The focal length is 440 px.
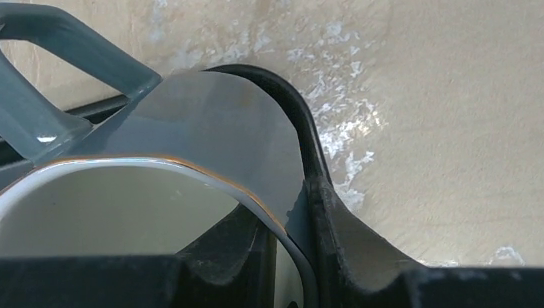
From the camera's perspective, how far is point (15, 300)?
0.113 ft

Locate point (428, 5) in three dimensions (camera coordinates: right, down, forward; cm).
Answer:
(8.5, -8.0, 22.5)

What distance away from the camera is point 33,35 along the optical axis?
0.407ft

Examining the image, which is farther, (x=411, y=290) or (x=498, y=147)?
(x=498, y=147)

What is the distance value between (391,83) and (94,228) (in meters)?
0.163

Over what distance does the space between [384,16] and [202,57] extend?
0.100 metres

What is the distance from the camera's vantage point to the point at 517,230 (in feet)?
0.779

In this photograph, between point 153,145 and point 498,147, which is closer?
point 153,145

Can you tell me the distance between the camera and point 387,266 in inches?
2.90

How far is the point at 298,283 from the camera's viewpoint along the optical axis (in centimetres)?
11.3

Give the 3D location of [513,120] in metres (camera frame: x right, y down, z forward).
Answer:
(0.134, -0.018, 0.231)

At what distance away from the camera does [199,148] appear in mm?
106

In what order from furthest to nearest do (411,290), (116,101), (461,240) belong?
(461,240), (116,101), (411,290)

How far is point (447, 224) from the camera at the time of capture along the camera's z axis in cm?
23.8

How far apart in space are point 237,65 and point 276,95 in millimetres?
26

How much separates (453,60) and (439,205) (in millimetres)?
80

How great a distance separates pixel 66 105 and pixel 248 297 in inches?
7.96

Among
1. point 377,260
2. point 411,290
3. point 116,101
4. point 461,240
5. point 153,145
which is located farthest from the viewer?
point 461,240

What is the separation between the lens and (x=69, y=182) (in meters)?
0.121

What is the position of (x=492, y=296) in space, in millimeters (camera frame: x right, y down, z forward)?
(17, 11, 32)

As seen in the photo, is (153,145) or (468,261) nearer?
(153,145)

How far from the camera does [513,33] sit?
22.6 cm

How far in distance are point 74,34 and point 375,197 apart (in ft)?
0.547
